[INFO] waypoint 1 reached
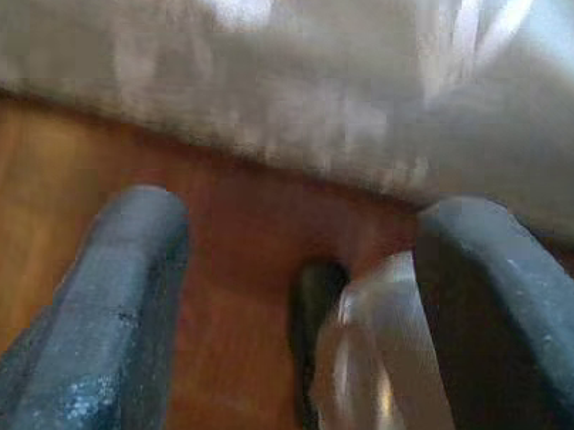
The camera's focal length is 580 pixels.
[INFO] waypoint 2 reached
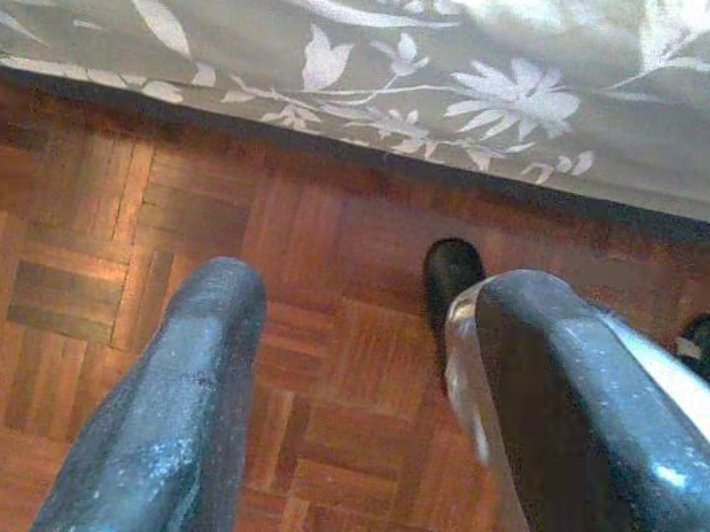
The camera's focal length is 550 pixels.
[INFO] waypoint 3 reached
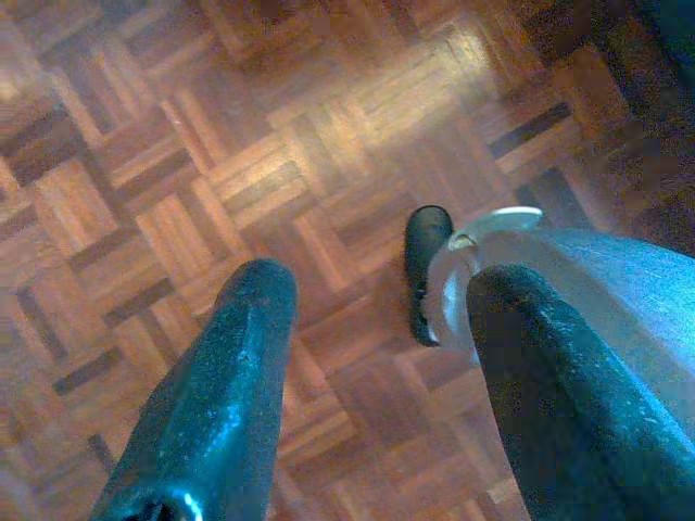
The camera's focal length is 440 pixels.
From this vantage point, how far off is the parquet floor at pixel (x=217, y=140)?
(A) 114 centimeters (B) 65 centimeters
(B) 65 centimeters
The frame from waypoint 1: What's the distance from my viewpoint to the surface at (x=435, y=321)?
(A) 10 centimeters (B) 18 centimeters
(A) 10 centimeters
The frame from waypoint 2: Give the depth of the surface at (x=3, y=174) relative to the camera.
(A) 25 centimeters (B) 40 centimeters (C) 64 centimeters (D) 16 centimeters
(C) 64 centimeters
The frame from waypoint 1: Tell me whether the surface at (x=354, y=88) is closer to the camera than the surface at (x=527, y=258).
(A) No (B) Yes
(A) No
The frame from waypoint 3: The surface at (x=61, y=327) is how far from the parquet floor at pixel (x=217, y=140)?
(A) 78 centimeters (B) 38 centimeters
(B) 38 centimeters
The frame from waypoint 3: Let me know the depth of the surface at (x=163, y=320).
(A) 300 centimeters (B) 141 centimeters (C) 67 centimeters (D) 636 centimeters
(C) 67 centimeters
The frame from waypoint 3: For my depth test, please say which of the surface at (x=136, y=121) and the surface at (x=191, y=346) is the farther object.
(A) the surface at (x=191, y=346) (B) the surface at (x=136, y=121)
(B) the surface at (x=136, y=121)
